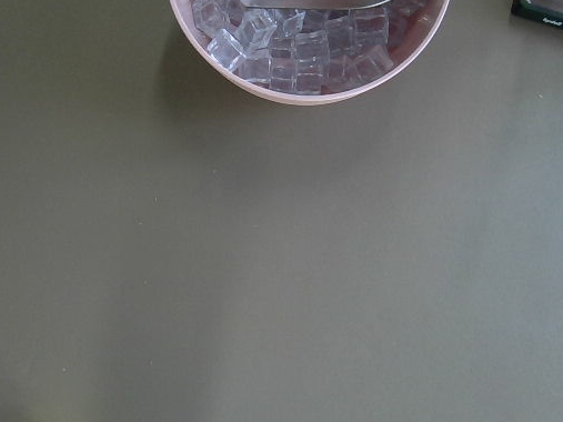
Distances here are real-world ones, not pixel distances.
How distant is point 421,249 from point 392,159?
0.258ft

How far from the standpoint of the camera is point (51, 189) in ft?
1.39

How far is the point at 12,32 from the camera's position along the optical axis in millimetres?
432

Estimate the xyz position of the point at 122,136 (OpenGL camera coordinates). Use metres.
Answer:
(-0.135, 0.064, -0.429)

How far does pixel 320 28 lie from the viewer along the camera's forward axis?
0.38m

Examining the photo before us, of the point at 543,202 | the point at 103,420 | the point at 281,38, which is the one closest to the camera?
the point at 281,38

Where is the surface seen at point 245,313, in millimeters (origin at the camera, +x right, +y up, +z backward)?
(-29, -84, -422)

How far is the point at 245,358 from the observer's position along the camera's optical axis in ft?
1.37

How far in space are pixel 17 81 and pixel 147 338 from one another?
0.24 meters

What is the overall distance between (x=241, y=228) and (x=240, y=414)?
14.9 cm

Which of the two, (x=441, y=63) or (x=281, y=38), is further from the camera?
(x=441, y=63)

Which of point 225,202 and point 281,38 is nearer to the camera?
point 281,38

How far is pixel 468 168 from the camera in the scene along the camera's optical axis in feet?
1.44

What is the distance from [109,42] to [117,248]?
17.8cm

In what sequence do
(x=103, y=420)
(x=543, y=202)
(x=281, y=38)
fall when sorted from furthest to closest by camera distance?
1. (x=543, y=202)
2. (x=103, y=420)
3. (x=281, y=38)

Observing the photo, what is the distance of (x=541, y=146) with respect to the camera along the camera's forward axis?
44.2 centimetres

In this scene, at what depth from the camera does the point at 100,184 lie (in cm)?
42.5

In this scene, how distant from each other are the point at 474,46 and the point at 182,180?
27.7 cm

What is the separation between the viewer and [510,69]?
44.7cm

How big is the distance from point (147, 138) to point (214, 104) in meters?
0.06

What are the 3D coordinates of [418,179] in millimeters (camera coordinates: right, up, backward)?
(115, 27, -436)

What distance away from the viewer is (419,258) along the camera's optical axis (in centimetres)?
43.1
